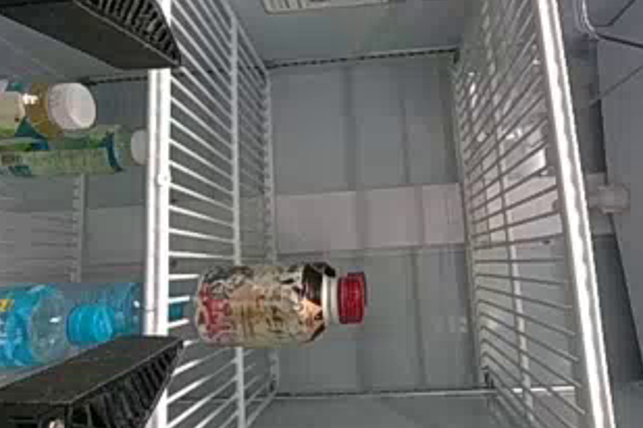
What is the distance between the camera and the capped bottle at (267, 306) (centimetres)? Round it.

It's 34 centimetres away.

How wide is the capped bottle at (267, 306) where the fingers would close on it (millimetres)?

About 63 millimetres, judging by the image.

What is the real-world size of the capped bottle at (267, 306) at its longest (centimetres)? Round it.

I'd put the capped bottle at (267, 306) at 13 centimetres.

